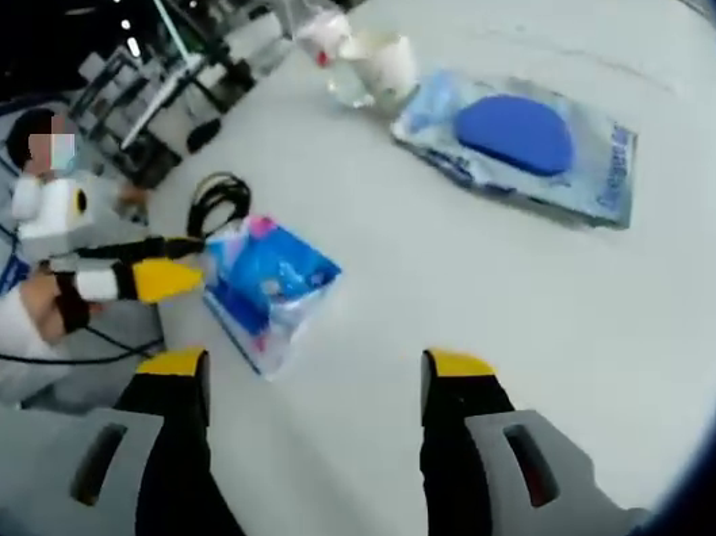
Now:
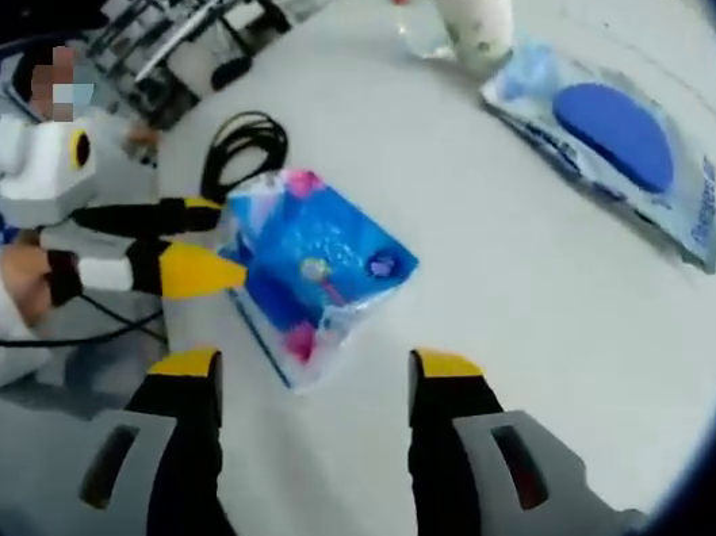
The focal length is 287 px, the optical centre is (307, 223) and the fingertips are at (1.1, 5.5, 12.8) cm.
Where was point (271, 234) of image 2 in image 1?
[239, 267]
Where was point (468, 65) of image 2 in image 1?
[384, 108]
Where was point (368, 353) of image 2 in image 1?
[317, 342]
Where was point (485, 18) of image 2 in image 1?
[384, 68]
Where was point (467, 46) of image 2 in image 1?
[379, 93]
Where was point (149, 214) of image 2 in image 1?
[136, 249]
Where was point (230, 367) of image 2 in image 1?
[216, 368]
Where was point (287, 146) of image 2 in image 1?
[250, 198]
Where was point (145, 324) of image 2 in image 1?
[145, 349]
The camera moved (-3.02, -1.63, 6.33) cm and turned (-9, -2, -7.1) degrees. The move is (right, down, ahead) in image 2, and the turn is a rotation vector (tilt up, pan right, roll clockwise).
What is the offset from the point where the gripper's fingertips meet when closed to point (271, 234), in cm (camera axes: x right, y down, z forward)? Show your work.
In image 1: (239, 267)
Lens distortion: too large to triangulate
Depth by eye ≈ 19.0 cm
Right of the camera = (x - centre x) * depth / focal length = (271 - 307) * 19.0 / 287 = -2.4 cm
Down from the camera = (y - centre y) * depth / focal length = (234 - 223) * 19.0 / 287 = 0.7 cm
Offset = (right, down, depth) - fingertips = (-2.4, 0.7, 19.0) - (1.1, 5.5, 12.8) = (-3.5, -4.8, 6.2) cm
Between the fingers? no
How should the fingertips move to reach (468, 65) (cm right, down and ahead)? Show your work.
In image 1: (384, 108)
Lens distortion: too large to triangulate
Depth by eye ≈ 18.7 cm
Right of the camera ≈ 13.6 cm
Down from the camera ≈ -13.3 cm
Offset = (right, down, depth) - fingertips = (13.6, -13.3, 18.7) - (1.1, 5.5, 12.8) = (12.5, -18.8, 5.9) cm
Between the fingers? no
